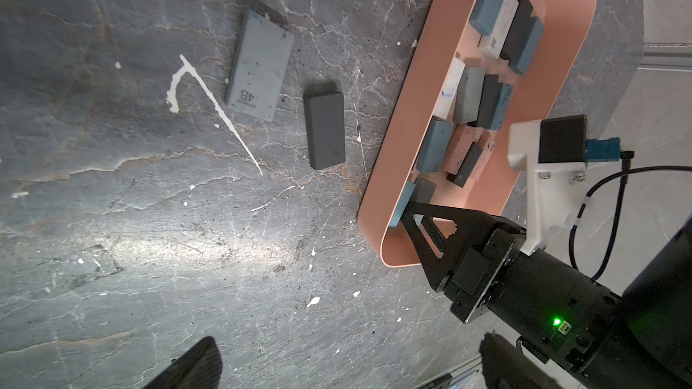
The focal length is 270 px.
- At what distance from the camera does the storage box appear, in millimetres? Tell me briefly.
- Looks like 192 millimeters.
- Does the dark eraser at (325, 129) measure less than 10 millimeters from side to side? True or false?
- false
- I'm wondering how far the flat grey eraser at (260, 62) is from the dark eraser at (325, 129). [millimetres] Tell me briefly.
- That's roughly 53 millimeters.
